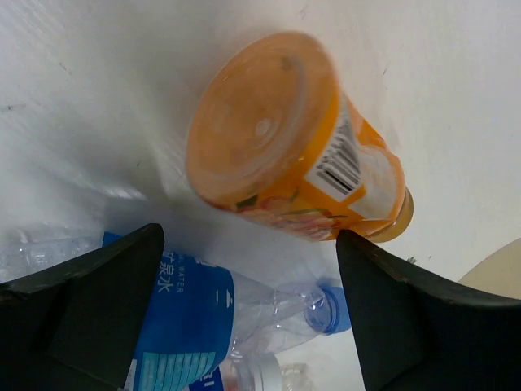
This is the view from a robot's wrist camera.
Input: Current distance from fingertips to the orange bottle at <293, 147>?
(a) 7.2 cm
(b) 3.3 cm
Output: (a)
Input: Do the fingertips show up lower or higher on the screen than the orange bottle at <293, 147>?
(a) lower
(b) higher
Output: (a)
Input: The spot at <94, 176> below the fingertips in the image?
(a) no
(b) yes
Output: (a)
